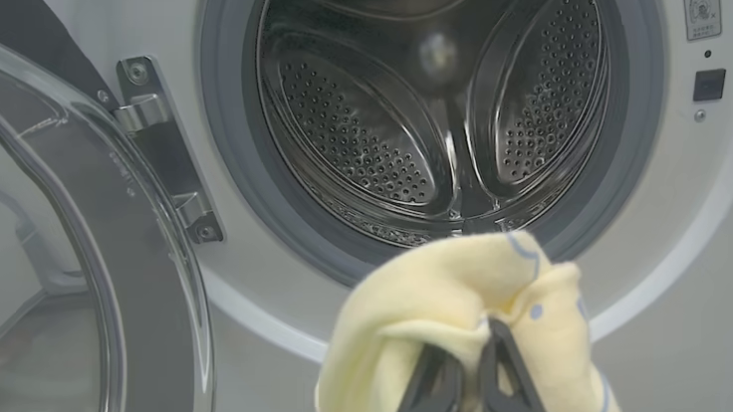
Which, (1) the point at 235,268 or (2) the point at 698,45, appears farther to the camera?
(1) the point at 235,268

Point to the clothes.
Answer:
(442, 296)

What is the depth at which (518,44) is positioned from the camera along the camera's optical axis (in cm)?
36.8

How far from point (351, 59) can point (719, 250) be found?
0.33 meters

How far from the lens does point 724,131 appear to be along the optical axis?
337 mm

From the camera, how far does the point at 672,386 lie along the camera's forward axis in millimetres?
410

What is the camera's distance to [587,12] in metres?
0.33

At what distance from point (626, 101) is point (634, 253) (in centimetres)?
12.9

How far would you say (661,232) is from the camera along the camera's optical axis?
37.1 centimetres

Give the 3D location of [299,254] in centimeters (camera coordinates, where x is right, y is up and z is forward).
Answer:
(-5.6, -4.2, 42.4)

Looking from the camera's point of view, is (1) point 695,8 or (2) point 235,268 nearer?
(1) point 695,8

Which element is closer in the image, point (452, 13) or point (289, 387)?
point (452, 13)

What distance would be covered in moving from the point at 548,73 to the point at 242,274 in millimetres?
300

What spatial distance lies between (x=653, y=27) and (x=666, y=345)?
272 mm

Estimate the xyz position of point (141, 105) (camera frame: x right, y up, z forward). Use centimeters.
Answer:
(-15.1, 6.6, 37.7)

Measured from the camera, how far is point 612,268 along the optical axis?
1.276ft

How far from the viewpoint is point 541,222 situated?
15.74 inches

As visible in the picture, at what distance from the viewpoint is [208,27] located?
0.37 metres
